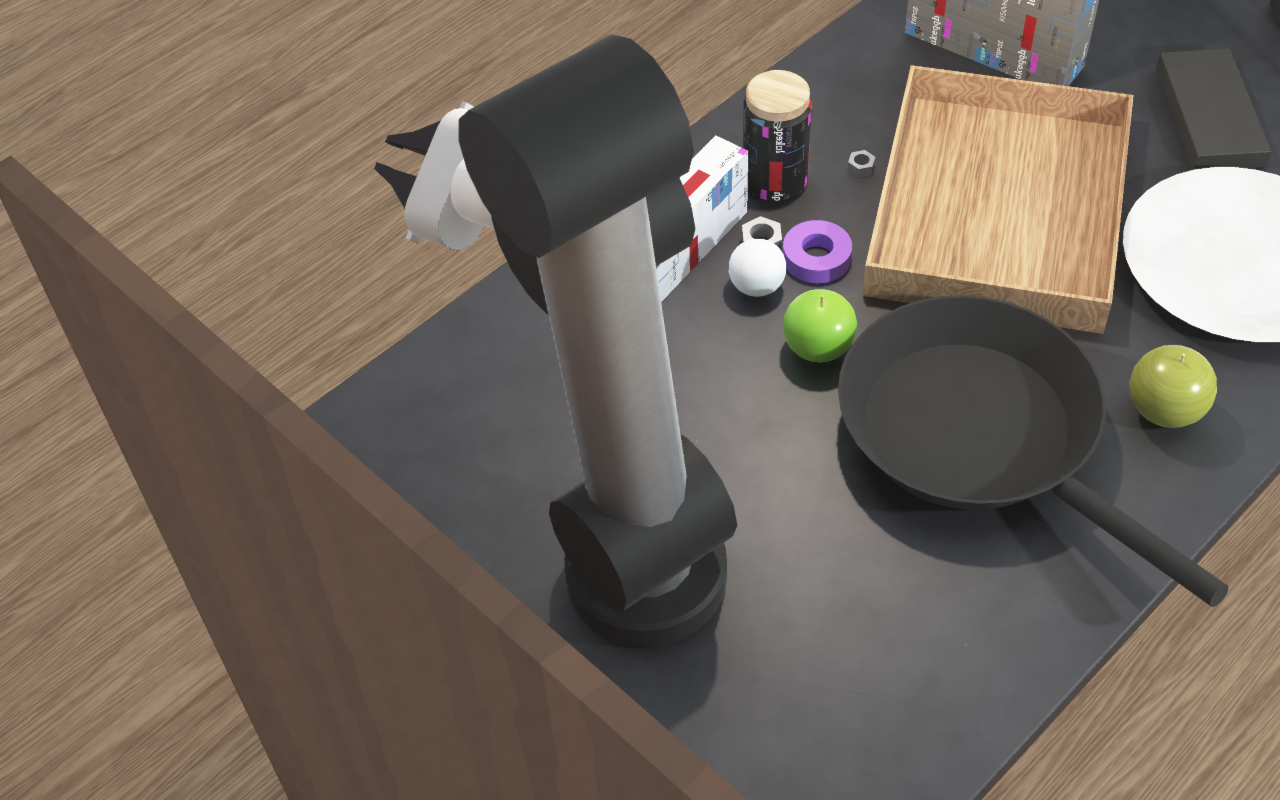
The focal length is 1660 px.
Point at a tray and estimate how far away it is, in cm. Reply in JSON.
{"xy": [1003, 196], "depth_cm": 172.0}
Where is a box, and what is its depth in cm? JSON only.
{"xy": [1212, 109], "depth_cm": 175.9}
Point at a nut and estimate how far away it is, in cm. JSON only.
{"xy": [862, 159], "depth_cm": 175.7}
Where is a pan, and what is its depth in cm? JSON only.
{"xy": [989, 415], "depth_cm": 154.5}
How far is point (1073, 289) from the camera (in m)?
1.638
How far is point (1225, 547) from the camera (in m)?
2.288
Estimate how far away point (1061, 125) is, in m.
1.781
